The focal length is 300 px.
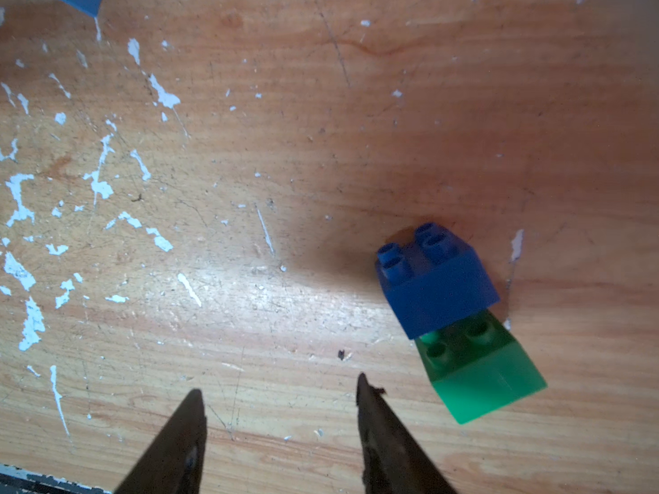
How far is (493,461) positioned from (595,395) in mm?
54

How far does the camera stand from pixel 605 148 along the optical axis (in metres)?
0.13

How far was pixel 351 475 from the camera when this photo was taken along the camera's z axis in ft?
0.57

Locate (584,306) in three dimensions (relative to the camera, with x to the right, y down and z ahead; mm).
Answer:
(103, 22, 145)

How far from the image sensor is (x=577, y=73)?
0.12 metres

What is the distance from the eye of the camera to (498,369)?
117 millimetres

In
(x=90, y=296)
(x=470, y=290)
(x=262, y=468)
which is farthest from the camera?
(x=262, y=468)

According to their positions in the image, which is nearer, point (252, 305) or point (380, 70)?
point (380, 70)

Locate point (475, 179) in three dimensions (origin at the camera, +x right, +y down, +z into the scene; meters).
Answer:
(0.057, -0.026, 0.132)

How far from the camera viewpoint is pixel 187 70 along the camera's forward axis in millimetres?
121

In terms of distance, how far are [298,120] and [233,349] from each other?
11.3cm

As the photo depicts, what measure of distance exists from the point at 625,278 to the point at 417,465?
125 mm

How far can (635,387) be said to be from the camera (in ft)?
0.51

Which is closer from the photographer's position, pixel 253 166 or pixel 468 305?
pixel 468 305

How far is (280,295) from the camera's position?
0.485 feet

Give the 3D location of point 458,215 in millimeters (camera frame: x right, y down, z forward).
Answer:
(52, -13, 136)

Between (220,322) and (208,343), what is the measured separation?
0.01m

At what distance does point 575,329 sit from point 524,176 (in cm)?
6.6

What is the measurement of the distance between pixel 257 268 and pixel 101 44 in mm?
120

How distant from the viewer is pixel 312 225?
13.8 centimetres

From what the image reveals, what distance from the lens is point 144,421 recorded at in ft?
0.57

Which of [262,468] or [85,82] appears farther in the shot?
[262,468]

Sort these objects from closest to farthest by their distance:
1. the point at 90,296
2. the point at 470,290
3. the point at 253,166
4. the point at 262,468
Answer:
the point at 470,290, the point at 253,166, the point at 90,296, the point at 262,468
